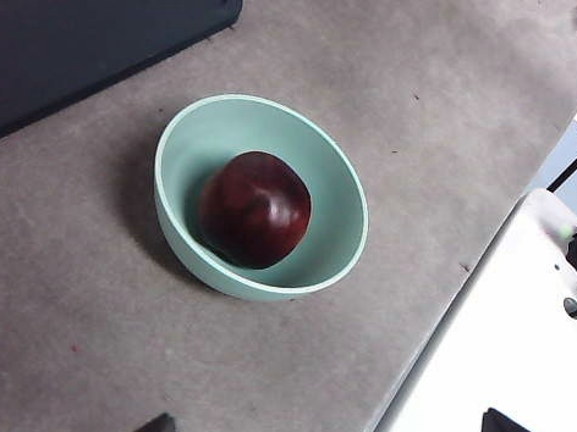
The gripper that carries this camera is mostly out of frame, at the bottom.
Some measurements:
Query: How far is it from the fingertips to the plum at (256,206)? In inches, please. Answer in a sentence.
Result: The distance separating the plum at (256,206) from the fingertips is 7.3 in.
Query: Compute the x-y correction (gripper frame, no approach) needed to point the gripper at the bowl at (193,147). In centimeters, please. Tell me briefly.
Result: Go 7.8 cm to the left and 3.9 cm up.
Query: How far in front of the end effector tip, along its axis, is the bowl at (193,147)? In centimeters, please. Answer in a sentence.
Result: The approach-axis offset between the TCP and the bowl at (193,147) is 21.8 cm.
